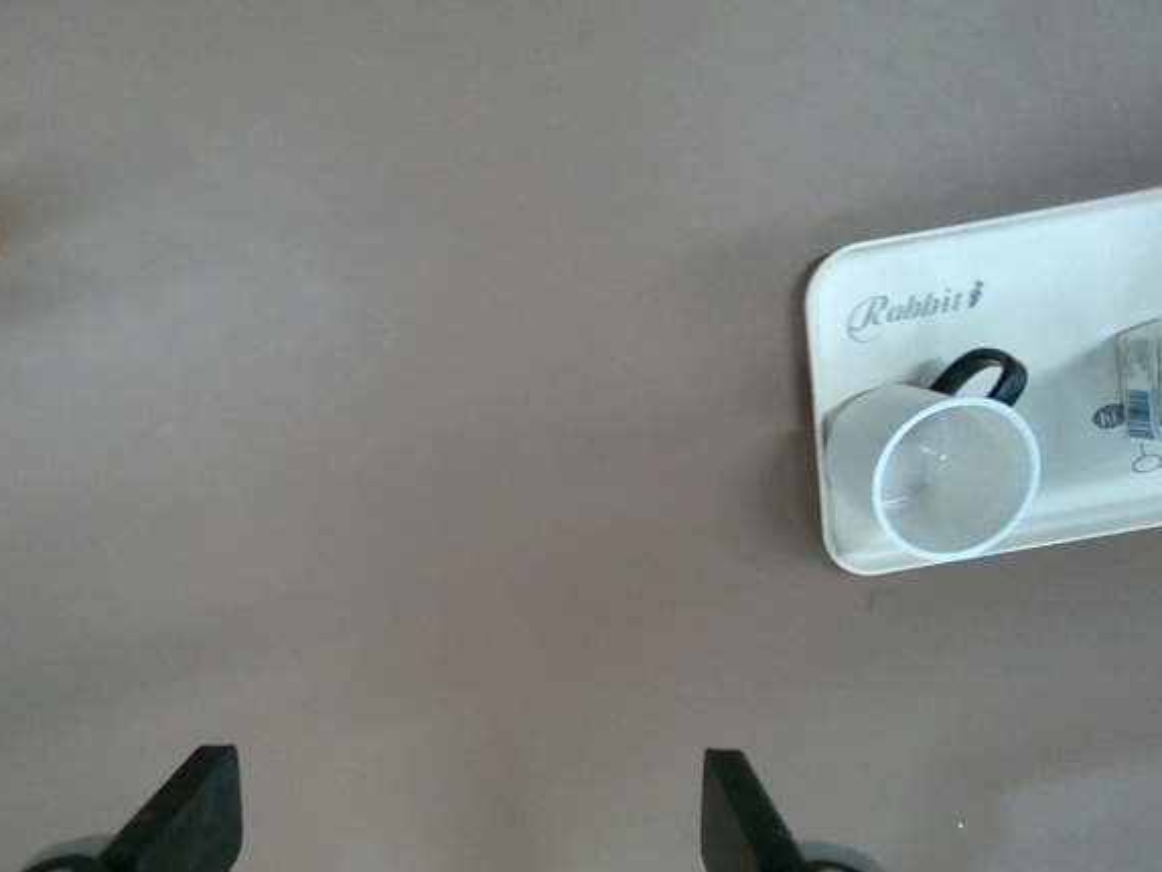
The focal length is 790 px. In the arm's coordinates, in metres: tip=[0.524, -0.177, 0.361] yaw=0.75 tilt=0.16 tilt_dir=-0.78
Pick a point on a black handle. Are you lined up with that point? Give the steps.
Black handle: at (970, 364)
Going straight down, the gripper lands at: (499, 454)
Gap right in the image: about 0.290 m
Gap up in the image: about 0.058 m
Image right, in the arm's axes = (cos(yaw), sin(yaw)) = (cos(0.75), sin(0.75)) = (0.732, 0.682)
Image up, in the arm's axes = (-sin(yaw), cos(yaw)) = (-0.682, 0.732)
Move = gap right * image right + gap up * image up = 0.290 * (0.732, 0.682) + 0.058 * (-0.682, 0.732) = (0.173, 0.240) m
Target = tip + move = (0.524, -0.177) + (0.173, 0.240) = (0.697, 0.063) m
Distance to move = sqrt(0.173^2 + 0.240^2) = 0.296 m
Lined up (within 0.02 m)? 0.296 >= 0.02, so no
